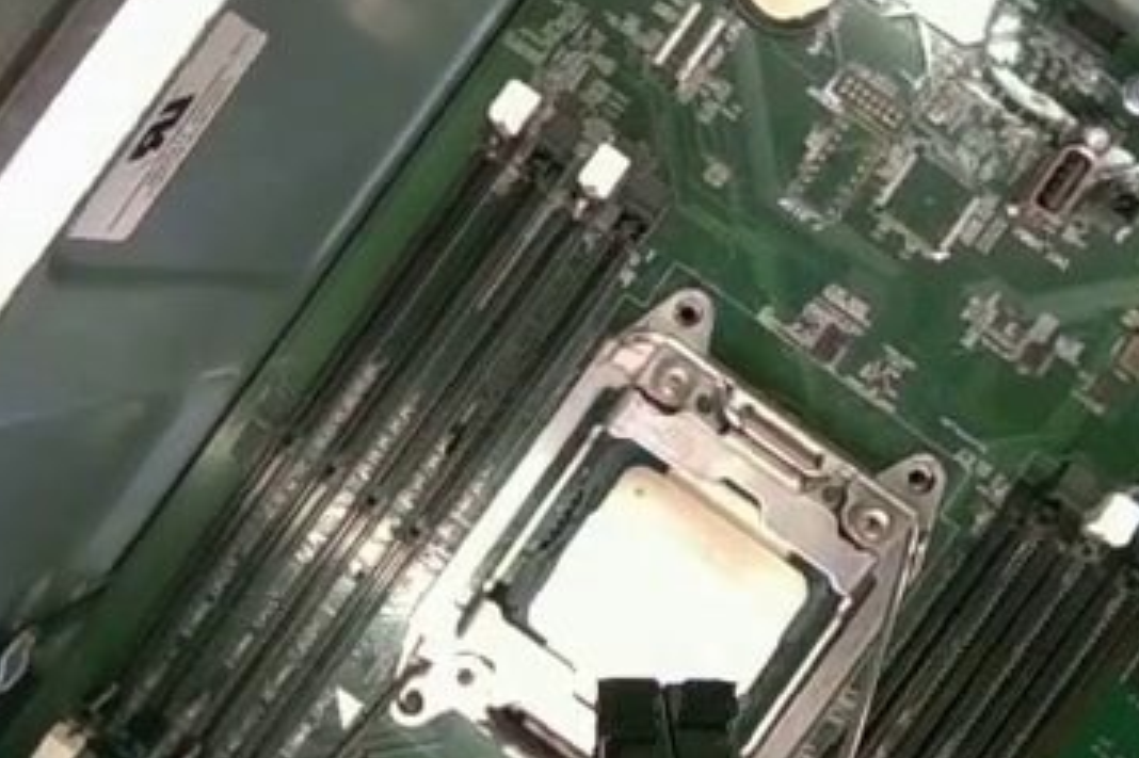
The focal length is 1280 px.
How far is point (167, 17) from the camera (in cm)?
10.4
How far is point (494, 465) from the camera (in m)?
0.249
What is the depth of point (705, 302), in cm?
25.0
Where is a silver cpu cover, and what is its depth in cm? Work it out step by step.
Pixel: (673, 535)
Edges: (511, 476), (827, 705)
Apparent span = sqrt((827 - 511)^2 + (705 - 476)^2) = 390 px
Actual span ≈ 7.6 cm
Depth = focal length * actual span / apparent span = 1280 * 7.6 / 390 = 24.9 cm
